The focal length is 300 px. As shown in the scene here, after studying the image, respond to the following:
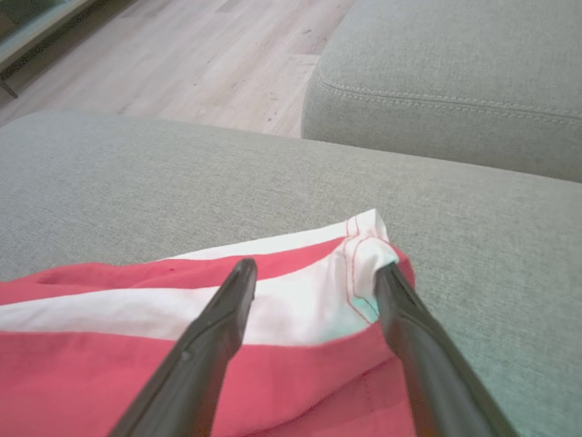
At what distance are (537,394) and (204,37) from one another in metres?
1.56

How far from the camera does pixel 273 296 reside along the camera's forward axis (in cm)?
13.0

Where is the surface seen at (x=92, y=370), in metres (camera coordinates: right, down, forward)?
(-0.094, 0.072, 0.139)

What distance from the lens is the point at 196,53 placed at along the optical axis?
50.25 inches

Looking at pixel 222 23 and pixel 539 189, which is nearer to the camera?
pixel 539 189

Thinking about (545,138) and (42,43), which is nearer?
(545,138)

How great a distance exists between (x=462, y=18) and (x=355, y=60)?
0.11m

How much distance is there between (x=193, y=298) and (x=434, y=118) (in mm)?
273

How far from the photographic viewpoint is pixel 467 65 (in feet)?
0.91

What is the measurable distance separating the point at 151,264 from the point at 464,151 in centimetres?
28.6

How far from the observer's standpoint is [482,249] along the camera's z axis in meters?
0.15

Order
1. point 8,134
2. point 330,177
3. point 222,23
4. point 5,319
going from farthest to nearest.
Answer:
point 222,23
point 8,134
point 330,177
point 5,319

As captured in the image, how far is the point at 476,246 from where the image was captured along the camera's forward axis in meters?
0.15

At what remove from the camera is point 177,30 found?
1472mm

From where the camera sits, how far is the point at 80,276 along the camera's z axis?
0.18m

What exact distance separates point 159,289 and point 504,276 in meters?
0.17

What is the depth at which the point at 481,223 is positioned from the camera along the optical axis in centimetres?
15.9

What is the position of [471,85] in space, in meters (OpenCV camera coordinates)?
(0.167, -0.123, 0.272)

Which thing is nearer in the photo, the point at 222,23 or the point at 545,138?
the point at 545,138

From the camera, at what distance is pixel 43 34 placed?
160.0 centimetres

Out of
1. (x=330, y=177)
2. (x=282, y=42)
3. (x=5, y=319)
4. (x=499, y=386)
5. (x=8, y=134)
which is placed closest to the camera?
(x=499, y=386)

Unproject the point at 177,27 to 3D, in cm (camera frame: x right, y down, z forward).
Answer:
(-53.2, -89.4, 148.8)

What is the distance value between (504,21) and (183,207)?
13.63 inches
